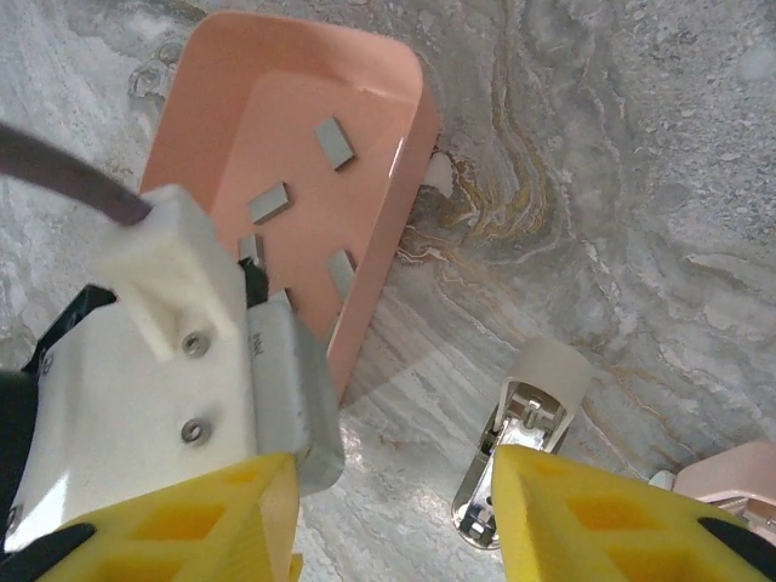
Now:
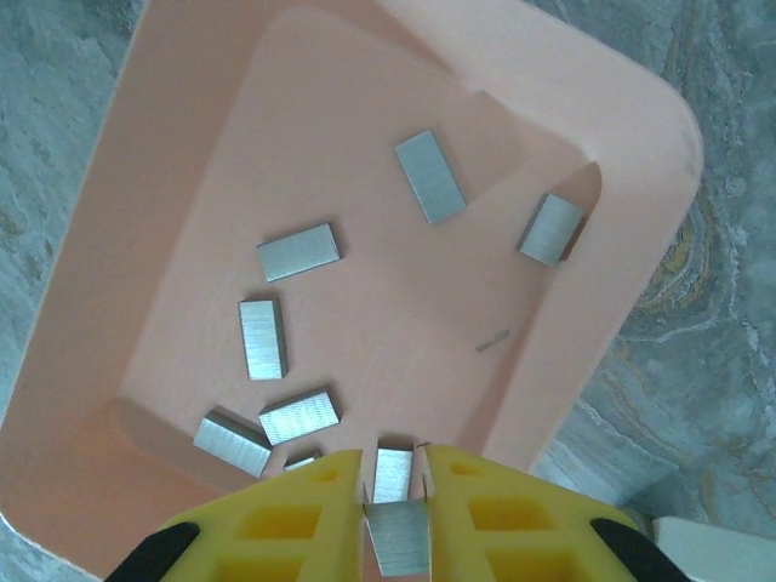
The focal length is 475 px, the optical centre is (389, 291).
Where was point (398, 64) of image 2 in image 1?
[334, 110]
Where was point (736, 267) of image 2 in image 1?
[567, 199]
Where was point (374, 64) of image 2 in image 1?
[321, 113]
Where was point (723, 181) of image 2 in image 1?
[545, 140]
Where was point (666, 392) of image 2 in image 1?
[530, 302]
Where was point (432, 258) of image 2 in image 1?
[359, 222]
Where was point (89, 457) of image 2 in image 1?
hidden
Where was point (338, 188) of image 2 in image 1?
[305, 187]
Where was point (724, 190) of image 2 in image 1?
[547, 146]
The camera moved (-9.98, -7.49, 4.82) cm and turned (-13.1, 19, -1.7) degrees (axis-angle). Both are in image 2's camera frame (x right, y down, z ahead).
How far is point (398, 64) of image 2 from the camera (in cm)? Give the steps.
Same point in image 1: (334, 110)
Lens distortion: small
With the camera's turn undone = (334, 110) rotated by (13.1, -19, 1.7) degrees = (149, -64)
Shift in x = 149 - 398 = -249 px
Pixels from centre = 149 - 389 = -240 px
Depth = (focal length × move right - pixels from centre × move ahead) / shift = (475 × (-9.98) - (-240) × 4.82) / (-249) = (-4740.5 - (-1156.8)) / (-249) = -3583.7 / (-249) = 14.4 cm
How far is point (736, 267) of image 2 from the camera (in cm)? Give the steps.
Same point in image 1: (567, 199)
Lens distortion: small
With the camera's turn undone = (567, 199) rotated by (13.1, -19, 1.7) degrees = (412, 92)
Shift in x = 412 - 736 = -324 px
Pixels from centre = 412 - 389 = 23 px
Depth = (focal length × move right - pixels from centre × move ahead) / shift = (475 × (-9.98) - 23 × 4.82) / (-324) = (-4740.5 - 110.86) / (-324) = -4851.36 / (-324) = 15.0 cm
